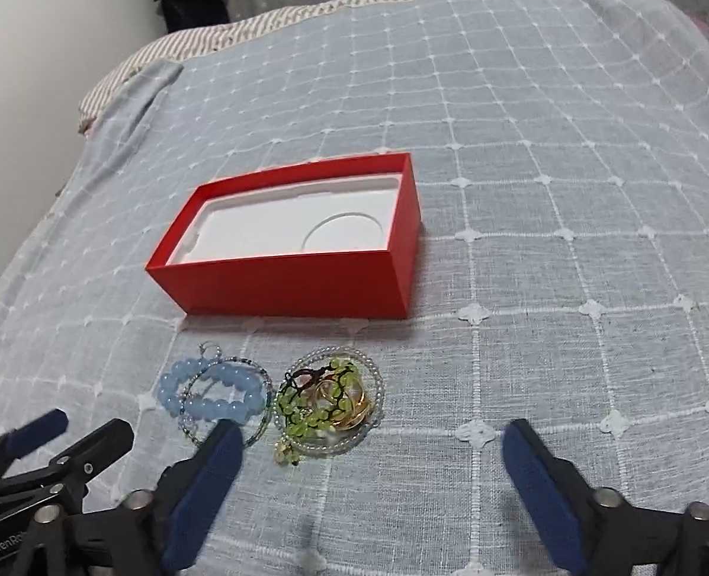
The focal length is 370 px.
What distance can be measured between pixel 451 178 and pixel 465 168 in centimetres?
2.0

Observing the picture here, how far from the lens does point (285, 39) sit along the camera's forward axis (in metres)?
0.73

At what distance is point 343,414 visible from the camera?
6.55 inches

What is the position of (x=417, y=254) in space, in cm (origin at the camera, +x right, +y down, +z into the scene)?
(4.3, -2.3, 24.6)

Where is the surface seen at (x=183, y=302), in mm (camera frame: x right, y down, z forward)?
(-131, 9, 257)

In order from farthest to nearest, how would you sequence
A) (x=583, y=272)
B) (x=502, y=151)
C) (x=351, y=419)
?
(x=502, y=151)
(x=583, y=272)
(x=351, y=419)

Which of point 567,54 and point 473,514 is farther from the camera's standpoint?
point 567,54

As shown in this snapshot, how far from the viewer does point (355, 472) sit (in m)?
0.16

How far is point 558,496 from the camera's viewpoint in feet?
0.21

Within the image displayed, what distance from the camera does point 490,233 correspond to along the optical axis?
24.3cm

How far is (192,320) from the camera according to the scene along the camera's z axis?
0.864ft

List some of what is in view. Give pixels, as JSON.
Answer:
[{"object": "blue bead bracelet", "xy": [208, 393]}]

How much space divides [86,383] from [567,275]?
38.6cm

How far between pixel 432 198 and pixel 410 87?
0.32m

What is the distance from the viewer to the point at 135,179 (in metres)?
0.56

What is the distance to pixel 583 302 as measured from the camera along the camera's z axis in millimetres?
184

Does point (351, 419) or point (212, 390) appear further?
point (212, 390)

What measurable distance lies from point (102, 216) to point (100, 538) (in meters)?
0.61
